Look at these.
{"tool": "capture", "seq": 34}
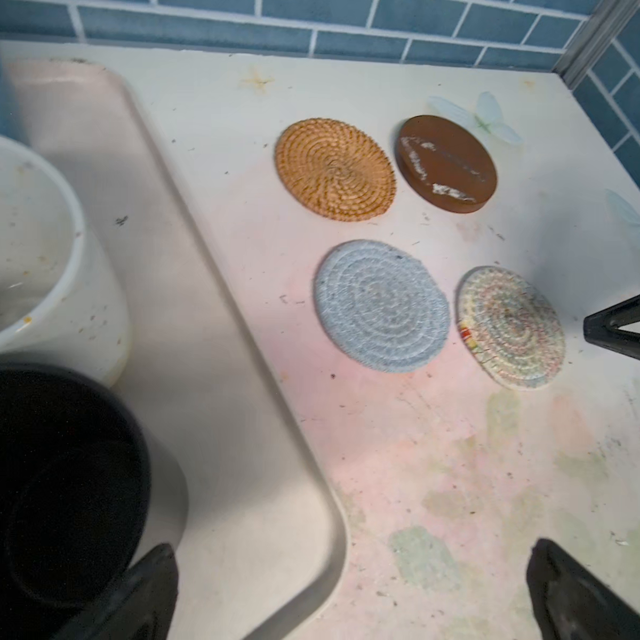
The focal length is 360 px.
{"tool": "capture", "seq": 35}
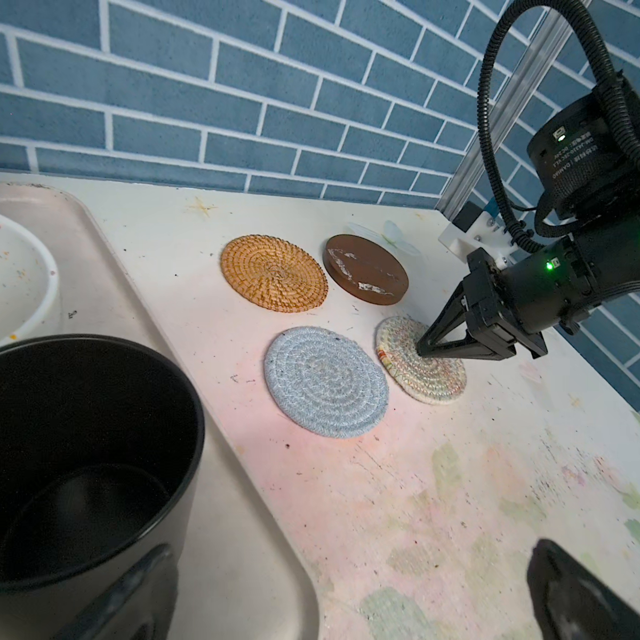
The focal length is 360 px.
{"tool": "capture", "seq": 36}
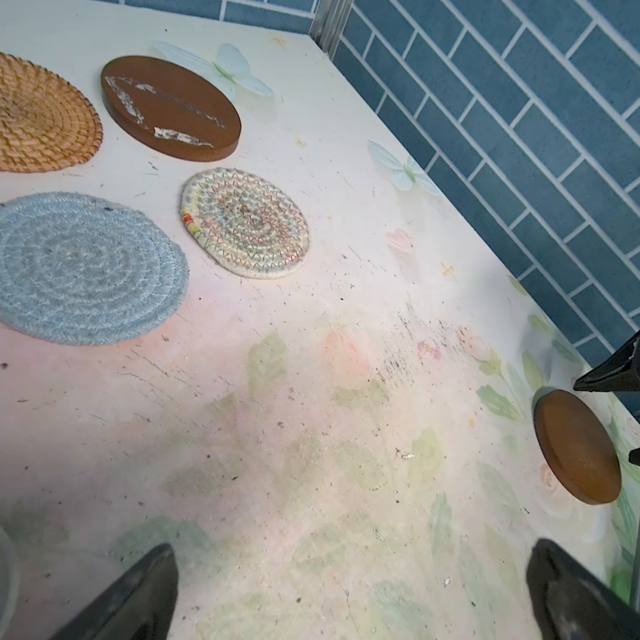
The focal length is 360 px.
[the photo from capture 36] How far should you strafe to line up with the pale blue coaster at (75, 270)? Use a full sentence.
The arm's lateral step to align the jaws with the pale blue coaster at (75, 270) is 6.3 inches to the left.
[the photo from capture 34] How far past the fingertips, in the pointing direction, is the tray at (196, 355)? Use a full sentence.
The axial distance from the jaws to the tray at (196, 355) is 5.4 inches.
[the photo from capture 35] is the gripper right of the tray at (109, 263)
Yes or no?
yes
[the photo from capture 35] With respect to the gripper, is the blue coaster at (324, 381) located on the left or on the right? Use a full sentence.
Relative to my fingers, the blue coaster at (324, 381) is on my left.
